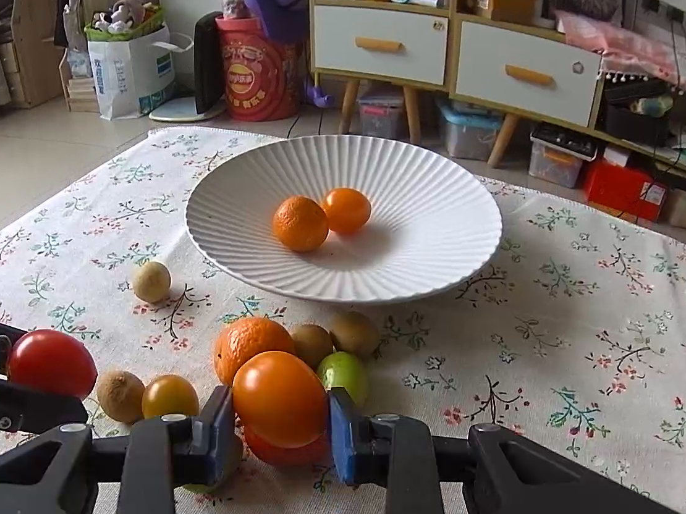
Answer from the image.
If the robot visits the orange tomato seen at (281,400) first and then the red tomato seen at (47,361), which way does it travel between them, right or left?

left

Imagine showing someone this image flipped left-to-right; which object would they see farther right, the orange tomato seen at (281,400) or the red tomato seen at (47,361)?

the red tomato

